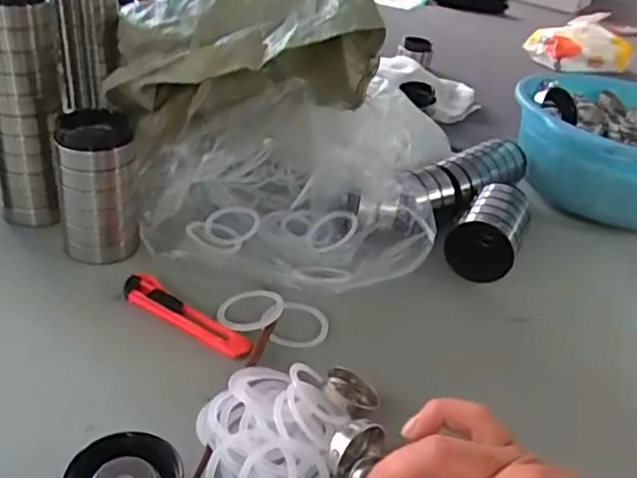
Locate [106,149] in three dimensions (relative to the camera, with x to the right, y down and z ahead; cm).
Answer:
(-18.6, -7.9, 53.7)

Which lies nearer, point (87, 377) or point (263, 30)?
point (87, 377)

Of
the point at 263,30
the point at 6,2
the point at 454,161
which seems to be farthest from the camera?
the point at 454,161

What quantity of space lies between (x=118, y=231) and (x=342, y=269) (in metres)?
0.216

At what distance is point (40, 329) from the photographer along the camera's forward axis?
0.493m

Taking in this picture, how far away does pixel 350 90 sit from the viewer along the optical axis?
0.610 m

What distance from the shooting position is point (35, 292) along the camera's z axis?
1.750 ft

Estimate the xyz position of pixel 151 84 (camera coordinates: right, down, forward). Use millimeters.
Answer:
(-149, -138, 549)

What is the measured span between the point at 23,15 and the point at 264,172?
327mm

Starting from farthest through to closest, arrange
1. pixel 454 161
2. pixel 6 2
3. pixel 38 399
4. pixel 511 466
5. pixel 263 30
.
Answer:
pixel 454 161
pixel 263 30
pixel 6 2
pixel 38 399
pixel 511 466

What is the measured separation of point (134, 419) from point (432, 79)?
77.2 cm

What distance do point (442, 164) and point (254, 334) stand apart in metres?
0.309

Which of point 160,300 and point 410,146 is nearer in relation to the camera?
point 160,300

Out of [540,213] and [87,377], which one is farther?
[540,213]

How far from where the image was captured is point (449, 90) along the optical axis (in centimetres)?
103.2

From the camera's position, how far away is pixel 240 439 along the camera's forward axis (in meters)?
0.402

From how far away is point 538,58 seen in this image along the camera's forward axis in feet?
4.454

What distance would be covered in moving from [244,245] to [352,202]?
0.389 feet

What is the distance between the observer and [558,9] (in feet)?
6.632

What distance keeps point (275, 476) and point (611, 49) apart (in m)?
1.375

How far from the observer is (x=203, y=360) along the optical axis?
0.491 meters

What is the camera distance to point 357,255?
23.45 inches

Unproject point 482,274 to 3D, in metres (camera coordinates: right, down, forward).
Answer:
(0.163, 0.035, 0.610)
